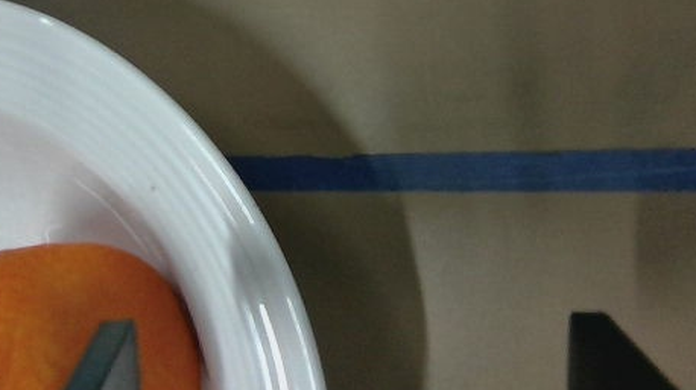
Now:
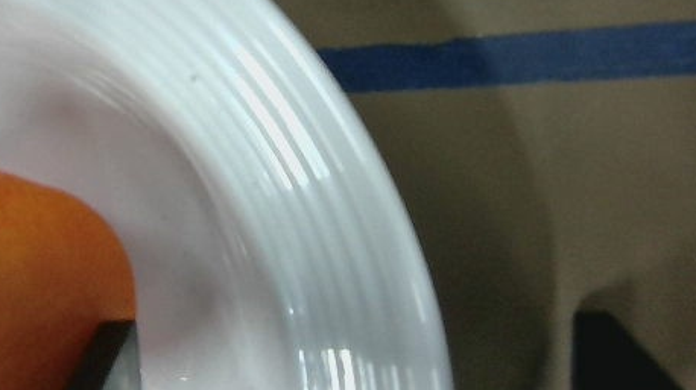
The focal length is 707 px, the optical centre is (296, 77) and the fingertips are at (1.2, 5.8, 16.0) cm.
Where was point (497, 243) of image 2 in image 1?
[385, 304]
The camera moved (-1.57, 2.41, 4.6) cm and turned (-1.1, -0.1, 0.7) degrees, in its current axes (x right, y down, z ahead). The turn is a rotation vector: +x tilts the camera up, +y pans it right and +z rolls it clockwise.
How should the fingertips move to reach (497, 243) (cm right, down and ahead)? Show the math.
In image 1: (385, 304)
Lens distortion: small
Without the rotation = (385, 304) rotated by (1.1, 0.1, -0.7) degrees = (388, 288)
Shift in x = 388 - 497 = -109 px
Pixels from centre = 388 - 296 = 92 px
Depth = (focal length · move right - pixels from centre · move ahead) / shift = (707 · (-1.57) - 92 · 4.6) / (-109) = (-1109.99 - 423.2) / (-109) = -1533.19 / (-109) = 14.1 cm
Right of the camera = (x - centre x) · depth / focal length = (497 - 296) · 14.1 / 707 = 4.0 cm
Down from the camera = (y - centre y) · depth / focal length = (243 - 77) · 14.1 / 707 = 3.3 cm
From the fingertips = (right, down, depth) - fingertips = (4.0, 3.3, 14.1) - (1.2, 5.8, 16.0) = (2.8, -2.5, -1.9) cm
Between the fingers? no
